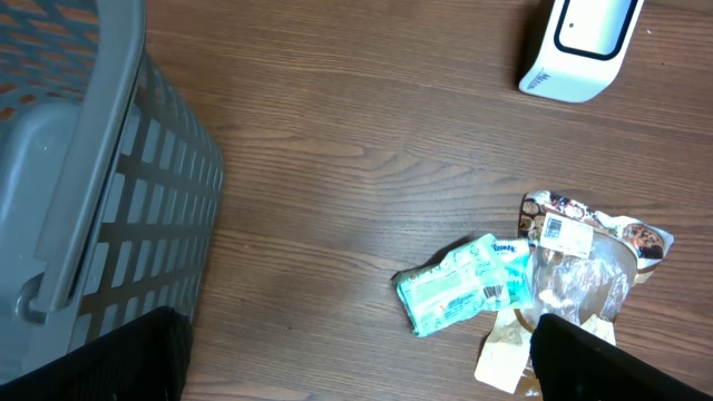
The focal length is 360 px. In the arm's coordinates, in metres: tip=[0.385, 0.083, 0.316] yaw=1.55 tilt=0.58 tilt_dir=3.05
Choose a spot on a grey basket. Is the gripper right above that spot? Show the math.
Grey basket: at (113, 157)
Spot straight below the gripper: (343, 264)
Error right in the image ~ -0.102 m
Error up in the image ~ 0.058 m
Image right, in the arm's axes = (cos(yaw), sin(yaw)) = (cos(1.55), sin(1.55)) = (0.021, 1.000)
Image up, in the arm's axes = (-sin(yaw), cos(yaw)) = (-1.000, 0.021)
Move = error right * image right + error up * image up = -0.102 * (0.021, 1.000) + 0.058 * (-1.000, 0.021) = (-0.060, -0.101) m
Goal = tip + move = (0.385, 0.083) + (-0.060, -0.101) = (0.325, -0.018) m
Distance to move = sqrt((-0.060)**2 + (-0.101)**2) = 0.117 m
Lined up (within 0.02 m)? 0.117 >= 0.02, so no
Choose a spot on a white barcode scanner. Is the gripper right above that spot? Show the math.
White barcode scanner: at (573, 71)
Spot straight below the gripper: (343, 264)
Error right in the image ~ 0.242 m
Error up in the image ~ 0.207 m
Image right, in the arm's axes = (cos(yaw), sin(yaw)) = (cos(1.55), sin(1.55)) = (0.021, 1.000)
Image up, in the arm's axes = (-sin(yaw), cos(yaw)) = (-1.000, 0.021)
Move = error right * image right + error up * image up = 0.242 * (0.021, 1.000) + 0.207 * (-1.000, 0.021) = (-0.202, 0.246) m
Goal = tip + move = (0.385, 0.083) + (-0.202, 0.246) = (0.183, 0.329) m
Distance to move = sqrt((-0.202)**2 + 0.246**2) = 0.318 m
Lined up (within 0.02 m)? 0.318 >= 0.02, so no
